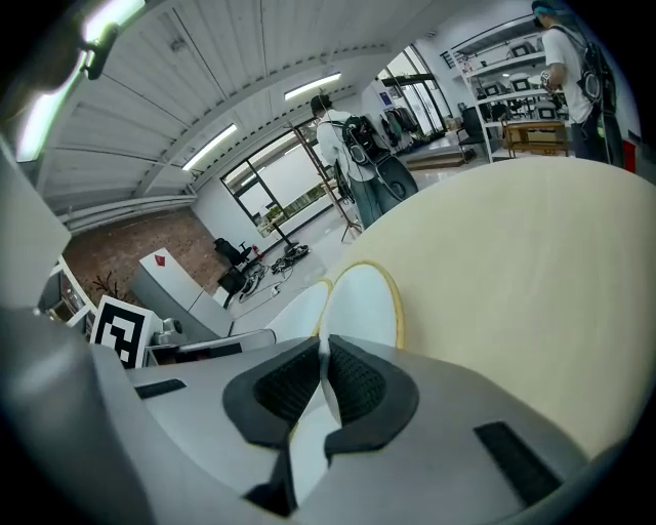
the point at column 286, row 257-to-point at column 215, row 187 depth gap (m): 0.9
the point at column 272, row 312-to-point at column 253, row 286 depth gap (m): 1.0
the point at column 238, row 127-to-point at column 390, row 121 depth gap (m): 1.0
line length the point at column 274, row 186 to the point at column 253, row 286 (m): 2.9
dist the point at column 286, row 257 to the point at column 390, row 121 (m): 4.9
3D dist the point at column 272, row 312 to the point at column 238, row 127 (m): 3.8
